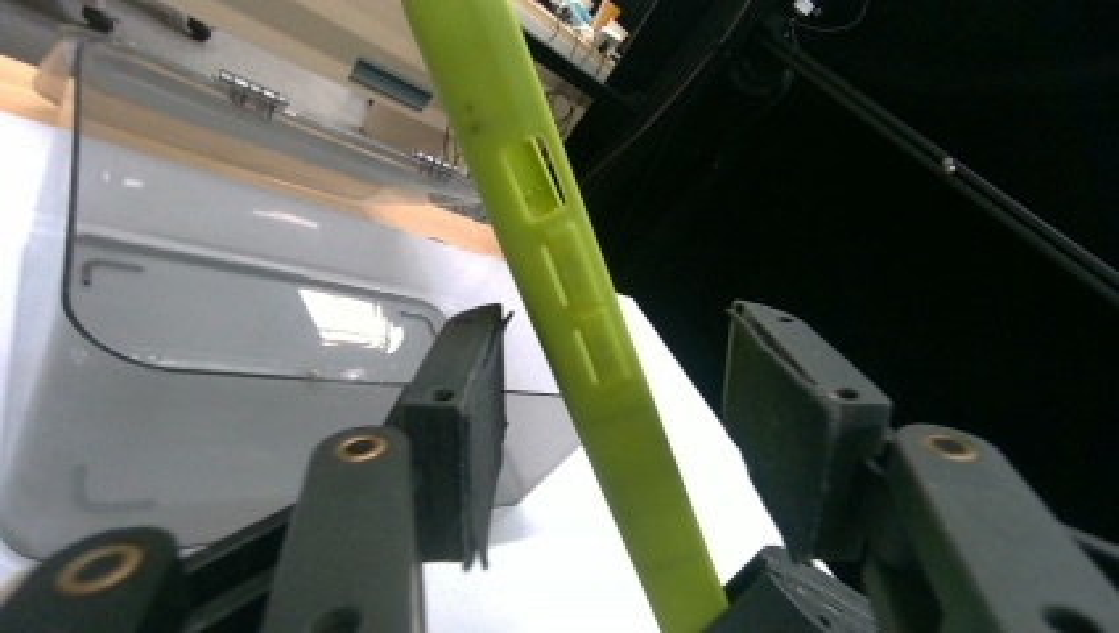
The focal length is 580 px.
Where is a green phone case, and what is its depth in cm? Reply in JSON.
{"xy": [468, 30], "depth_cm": 8.9}
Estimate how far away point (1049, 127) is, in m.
0.878
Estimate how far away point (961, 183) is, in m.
0.947
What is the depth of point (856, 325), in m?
1.135
